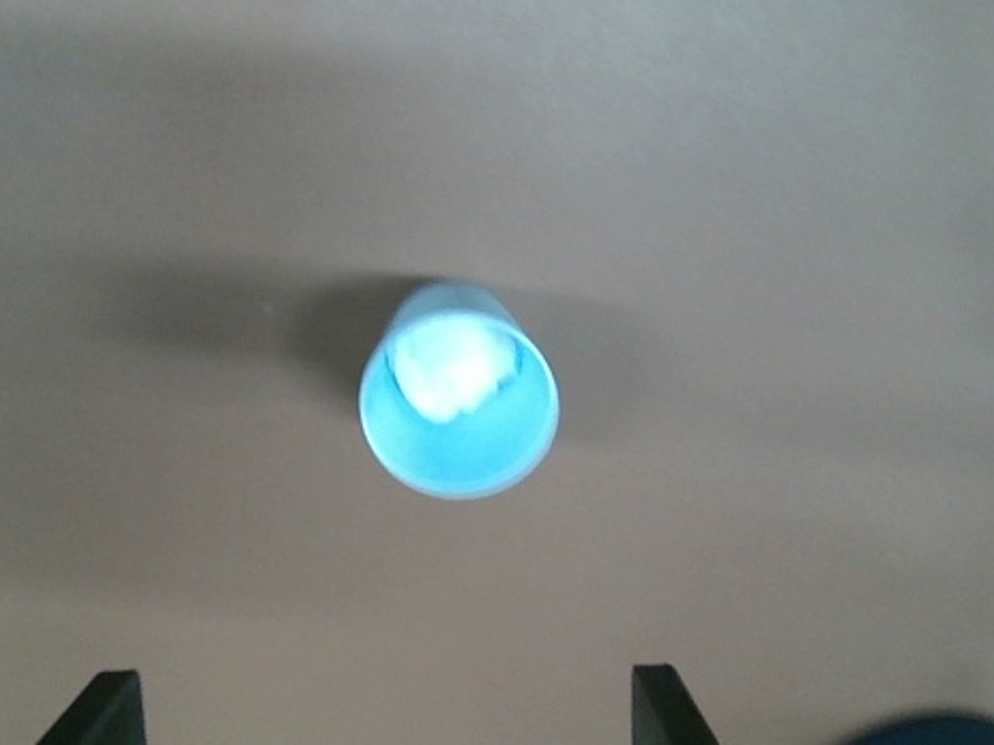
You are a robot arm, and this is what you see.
The cup at pixel (x=456, y=391): how far above or below the gripper axis, as the wrist camera sees it?
Options: up: 0.026 m | down: 0.026 m
up: 0.026 m
If we only count the gripper's forward direction, how far is the cup at pixel (x=456, y=391) from the fingertips?
Options: 0.358 m | 0.139 m | 0.223 m | 0.574 m
0.223 m
Looking at the image, how far left or right of the fingertips is the cup at pixel (x=456, y=391)?
Right: 0.018 m.
